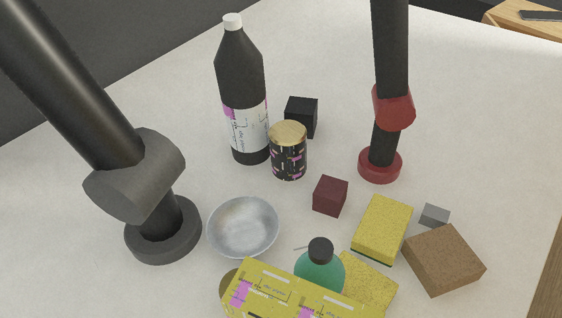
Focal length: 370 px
> Can you tell how far the can near (288, 150) is from the camera?
[A] 982 millimetres [B] 683 millimetres
B
> Which lies at the greater depth: the box near (303, 112) or the cube near (329, 195)?
[A] the box [B] the cube
A
> At what distance from the camera does the sponge near (382, 229) appear?
[A] 627 millimetres [B] 363 millimetres [C] 210 millimetres
A
> Find the distance between the surface at (289, 317) and the camera.
[A] 907 millimetres [B] 383 millimetres [C] 589 millimetres
B
> How much distance separates the camera from the surface at (19, 79)?
[A] 420 millimetres [B] 79 millimetres [C] 241 millimetres [D] 138 millimetres
A
> The sponge near (382, 229) and the box near (303, 112): distance?
[A] 1297 millimetres [B] 300 millimetres [C] 145 millimetres [D] 624 millimetres
B
